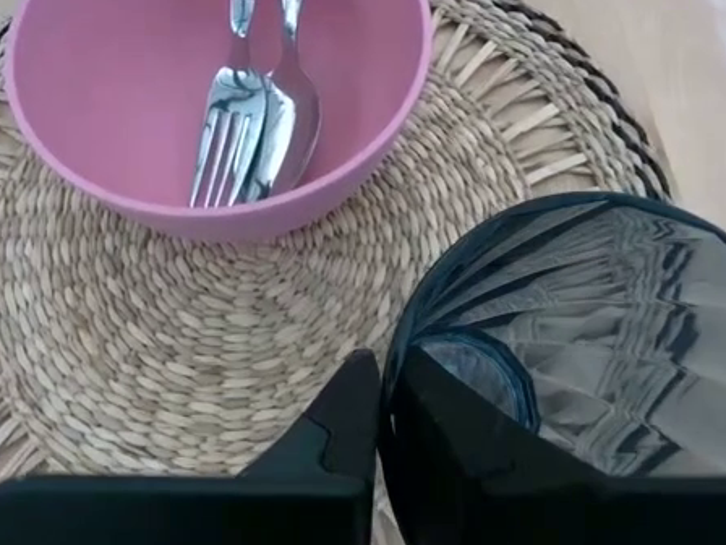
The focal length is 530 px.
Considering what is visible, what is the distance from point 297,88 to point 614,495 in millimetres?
216

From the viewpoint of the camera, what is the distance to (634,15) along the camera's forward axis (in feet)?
0.948

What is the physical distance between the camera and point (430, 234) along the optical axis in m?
0.238

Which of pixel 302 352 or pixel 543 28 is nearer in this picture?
pixel 302 352

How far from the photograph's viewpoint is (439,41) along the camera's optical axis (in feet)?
0.906

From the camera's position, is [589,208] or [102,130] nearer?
[589,208]

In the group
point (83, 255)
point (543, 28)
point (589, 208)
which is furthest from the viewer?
point (543, 28)

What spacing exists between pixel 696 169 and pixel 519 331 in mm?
185

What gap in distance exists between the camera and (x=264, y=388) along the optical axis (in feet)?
0.696

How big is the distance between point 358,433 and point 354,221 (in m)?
0.176

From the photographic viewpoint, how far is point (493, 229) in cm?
12.0

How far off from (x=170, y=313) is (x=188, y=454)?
5.9 centimetres

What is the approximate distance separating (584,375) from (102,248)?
0.666 feet

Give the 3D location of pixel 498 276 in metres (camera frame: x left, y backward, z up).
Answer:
(-0.032, -0.129, -0.001)

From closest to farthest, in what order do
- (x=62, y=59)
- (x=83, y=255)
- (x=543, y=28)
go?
1. (x=62, y=59)
2. (x=83, y=255)
3. (x=543, y=28)

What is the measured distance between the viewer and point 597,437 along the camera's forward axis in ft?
0.417

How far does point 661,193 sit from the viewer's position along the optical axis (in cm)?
25.0

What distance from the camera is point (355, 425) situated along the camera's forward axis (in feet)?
0.232

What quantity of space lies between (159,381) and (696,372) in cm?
18.5

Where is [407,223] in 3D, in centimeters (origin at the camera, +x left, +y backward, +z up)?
(-2.0, -23.9, 2.2)

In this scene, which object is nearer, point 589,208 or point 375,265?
point 589,208

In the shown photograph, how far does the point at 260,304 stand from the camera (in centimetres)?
22.4

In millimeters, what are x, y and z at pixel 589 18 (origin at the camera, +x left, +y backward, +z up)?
(-120, -287, 135)
